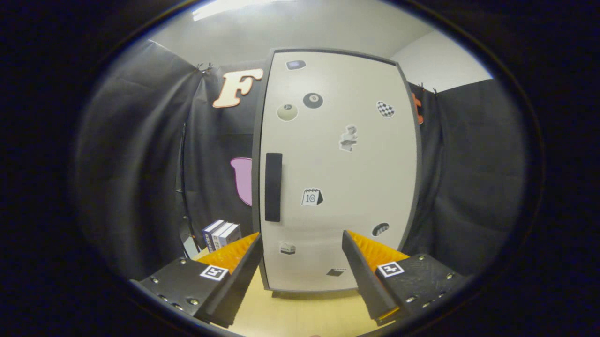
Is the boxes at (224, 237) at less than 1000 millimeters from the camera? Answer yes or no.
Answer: yes
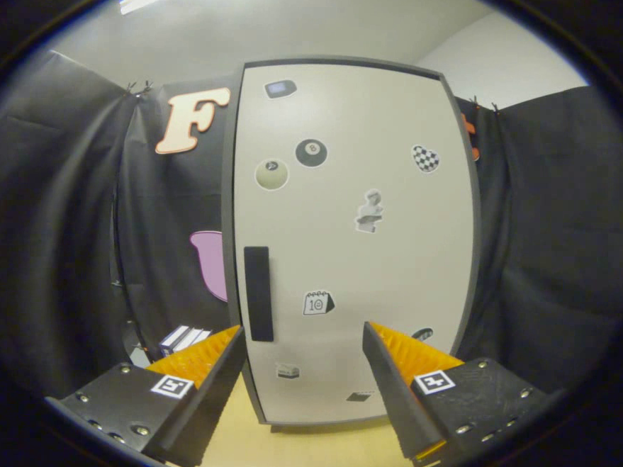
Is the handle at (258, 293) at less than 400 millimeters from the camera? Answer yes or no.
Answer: yes
